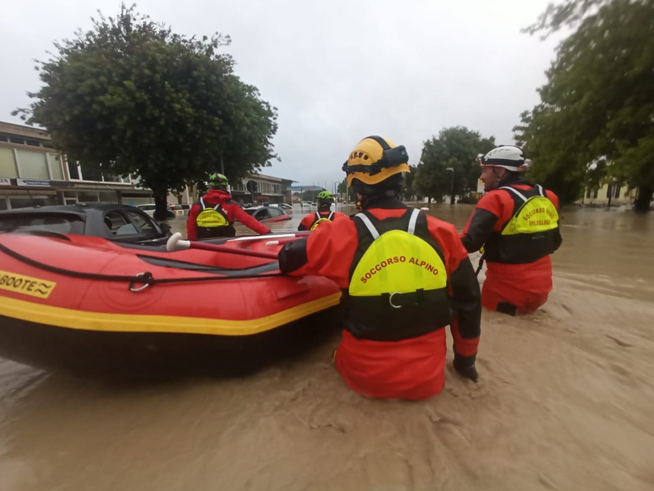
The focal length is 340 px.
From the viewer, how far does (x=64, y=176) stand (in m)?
28.2

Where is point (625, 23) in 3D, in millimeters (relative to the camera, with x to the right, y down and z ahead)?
(7910, -5872, 8891)

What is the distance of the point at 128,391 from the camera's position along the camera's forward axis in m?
2.08

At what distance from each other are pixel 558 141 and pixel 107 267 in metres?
16.3

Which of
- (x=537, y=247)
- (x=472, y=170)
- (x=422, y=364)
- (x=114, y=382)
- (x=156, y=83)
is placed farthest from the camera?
(x=472, y=170)

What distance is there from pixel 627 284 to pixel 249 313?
5.32m

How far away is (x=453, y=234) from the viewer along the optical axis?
5.58ft

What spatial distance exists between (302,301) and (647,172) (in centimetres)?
1317

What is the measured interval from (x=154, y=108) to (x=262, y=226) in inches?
314

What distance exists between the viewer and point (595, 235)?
10273mm

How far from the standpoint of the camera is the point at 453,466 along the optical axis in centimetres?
147

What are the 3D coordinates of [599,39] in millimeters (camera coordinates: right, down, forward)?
(7770, -5869, 9562)

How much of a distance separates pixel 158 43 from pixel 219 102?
222 centimetres

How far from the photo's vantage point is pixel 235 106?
440 inches

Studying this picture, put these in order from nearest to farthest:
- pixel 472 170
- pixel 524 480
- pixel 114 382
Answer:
pixel 524 480 < pixel 114 382 < pixel 472 170

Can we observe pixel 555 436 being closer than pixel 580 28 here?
Yes

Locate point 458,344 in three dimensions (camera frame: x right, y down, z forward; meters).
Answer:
(0.79, 0.60, 2.02)

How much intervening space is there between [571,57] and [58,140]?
1660 centimetres

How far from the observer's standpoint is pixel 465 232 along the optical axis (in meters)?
2.84

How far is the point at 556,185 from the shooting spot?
23.4 meters

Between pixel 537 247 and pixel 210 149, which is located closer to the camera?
pixel 537 247

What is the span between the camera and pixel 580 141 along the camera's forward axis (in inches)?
491

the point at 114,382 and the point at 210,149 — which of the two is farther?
the point at 210,149
